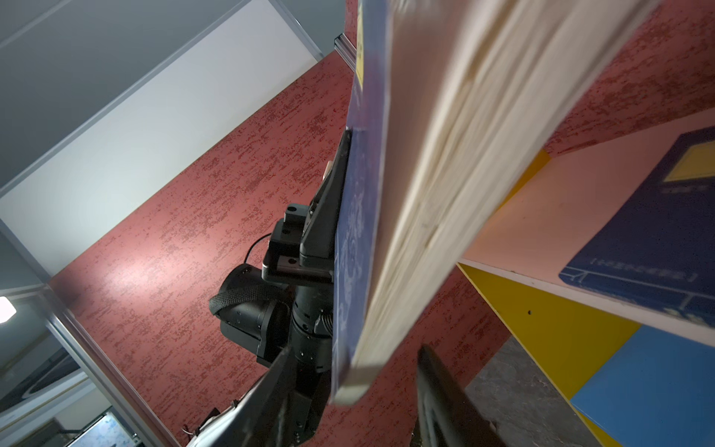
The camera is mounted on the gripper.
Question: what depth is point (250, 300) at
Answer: About 237 millimeters.

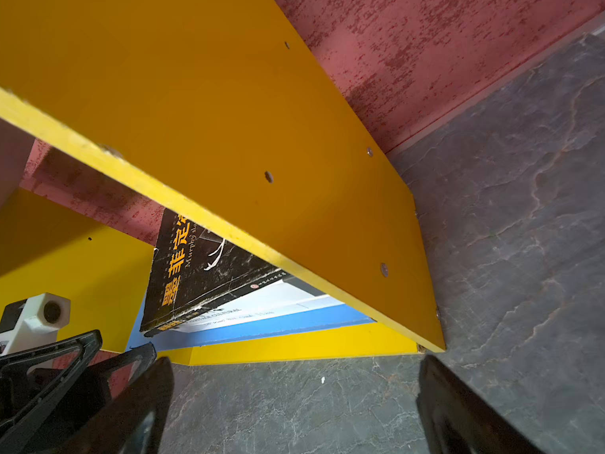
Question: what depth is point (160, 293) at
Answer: About 284 millimeters.

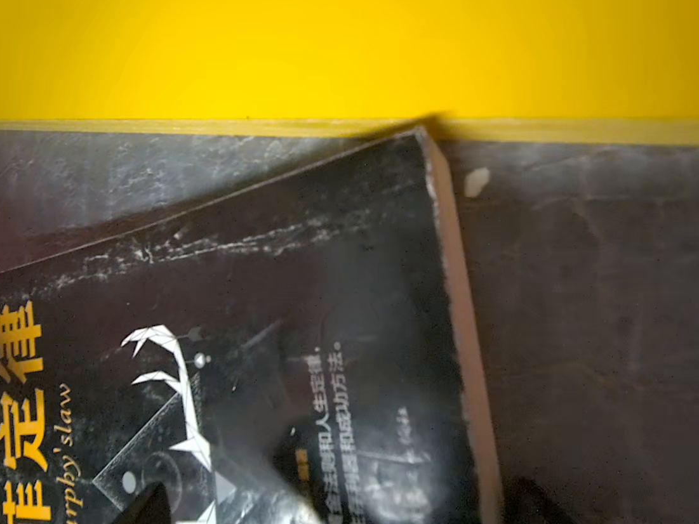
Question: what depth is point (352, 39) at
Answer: About 117 millimeters.

